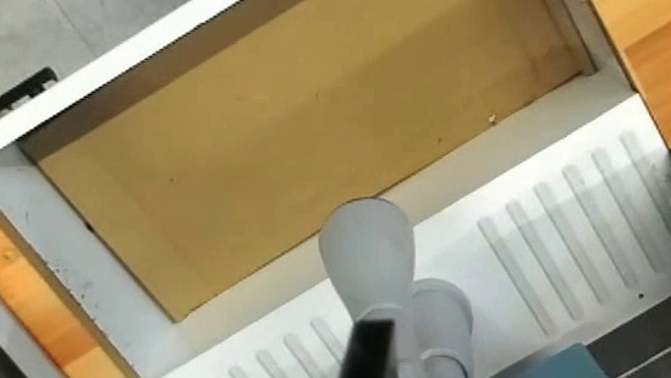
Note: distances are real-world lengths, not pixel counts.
> Report the point-to-point distance between the spot at <548, 175> and the spot at <42, 339>. Roughly is fine.
292 millimetres.
> In this picture, how far from the camera is the spot at <86, 273>? Roughly is fine.
557 millimetres.
> Guess how far the spot at <504, 75> is from the lens. Roughly is fine.
572 millimetres.
> How far away from the viewer does the spot at <548, 175> sit? Roughly is fine.
490 millimetres.
